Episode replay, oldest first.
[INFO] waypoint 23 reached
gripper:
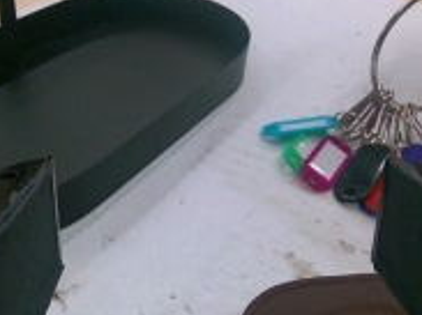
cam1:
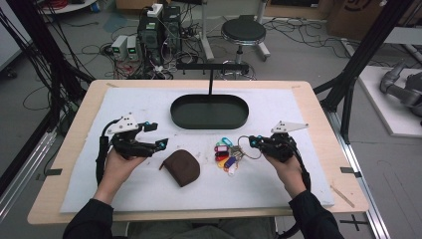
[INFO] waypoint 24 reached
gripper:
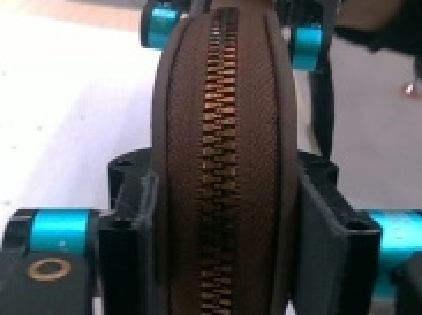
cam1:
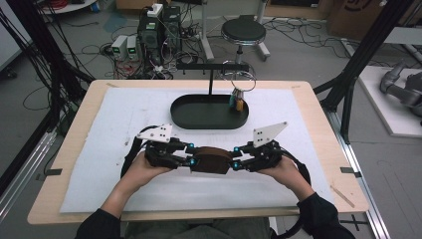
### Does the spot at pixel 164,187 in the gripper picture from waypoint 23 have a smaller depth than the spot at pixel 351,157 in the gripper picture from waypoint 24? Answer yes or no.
yes

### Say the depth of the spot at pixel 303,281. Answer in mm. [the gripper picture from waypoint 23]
about 204 millimeters

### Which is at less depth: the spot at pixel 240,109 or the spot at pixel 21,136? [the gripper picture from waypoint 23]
the spot at pixel 21,136

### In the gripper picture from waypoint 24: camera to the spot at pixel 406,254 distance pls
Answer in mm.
about 85 millimeters

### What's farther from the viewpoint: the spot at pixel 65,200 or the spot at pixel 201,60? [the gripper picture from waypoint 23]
the spot at pixel 201,60

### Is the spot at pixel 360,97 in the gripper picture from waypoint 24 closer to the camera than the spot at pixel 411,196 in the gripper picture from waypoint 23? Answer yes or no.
no

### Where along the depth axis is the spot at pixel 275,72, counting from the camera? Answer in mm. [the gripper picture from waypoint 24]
about 98 millimeters

